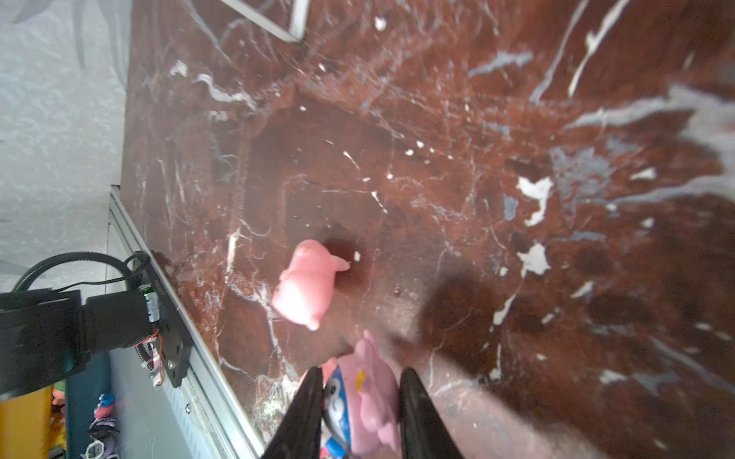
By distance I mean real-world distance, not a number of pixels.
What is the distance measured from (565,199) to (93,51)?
0.659 metres

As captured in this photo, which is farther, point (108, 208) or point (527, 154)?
point (108, 208)

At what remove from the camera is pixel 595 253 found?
8.6 cm

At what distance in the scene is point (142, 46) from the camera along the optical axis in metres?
0.362

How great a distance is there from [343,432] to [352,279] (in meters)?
0.080

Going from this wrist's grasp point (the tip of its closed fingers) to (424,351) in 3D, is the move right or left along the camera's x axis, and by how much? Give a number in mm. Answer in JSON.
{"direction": "right", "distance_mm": 33}

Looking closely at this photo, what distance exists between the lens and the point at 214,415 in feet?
0.870

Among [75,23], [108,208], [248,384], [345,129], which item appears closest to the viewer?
[345,129]

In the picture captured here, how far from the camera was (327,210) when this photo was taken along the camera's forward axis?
0.160 meters

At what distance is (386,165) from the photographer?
0.438 feet

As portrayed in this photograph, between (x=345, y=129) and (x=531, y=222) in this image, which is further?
(x=345, y=129)

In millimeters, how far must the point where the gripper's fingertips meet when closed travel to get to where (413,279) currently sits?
51

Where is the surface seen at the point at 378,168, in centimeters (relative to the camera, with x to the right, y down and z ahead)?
(1.0, -3.1, 13.7)

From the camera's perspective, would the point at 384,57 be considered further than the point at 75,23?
No

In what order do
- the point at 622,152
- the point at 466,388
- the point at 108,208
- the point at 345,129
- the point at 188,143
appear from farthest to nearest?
1. the point at 108,208
2. the point at 188,143
3. the point at 345,129
4. the point at 466,388
5. the point at 622,152

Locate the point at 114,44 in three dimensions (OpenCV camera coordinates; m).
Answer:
(-0.409, -0.295, 0.434)

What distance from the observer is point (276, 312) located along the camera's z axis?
0.195 metres

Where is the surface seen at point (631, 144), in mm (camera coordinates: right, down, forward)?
(85, -25, 81)

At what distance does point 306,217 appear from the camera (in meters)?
0.171

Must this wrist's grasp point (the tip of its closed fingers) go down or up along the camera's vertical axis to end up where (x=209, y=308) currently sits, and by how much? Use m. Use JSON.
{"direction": "down", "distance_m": 0.023}

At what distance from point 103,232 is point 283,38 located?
24.25 inches

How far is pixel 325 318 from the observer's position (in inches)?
6.45

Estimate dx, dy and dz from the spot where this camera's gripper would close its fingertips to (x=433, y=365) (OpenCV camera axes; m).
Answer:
(0.037, 0.009, 0.027)

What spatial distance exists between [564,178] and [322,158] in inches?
4.75

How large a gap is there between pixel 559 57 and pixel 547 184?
41 millimetres

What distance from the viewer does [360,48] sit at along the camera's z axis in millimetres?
140

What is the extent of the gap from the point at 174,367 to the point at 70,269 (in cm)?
44.2
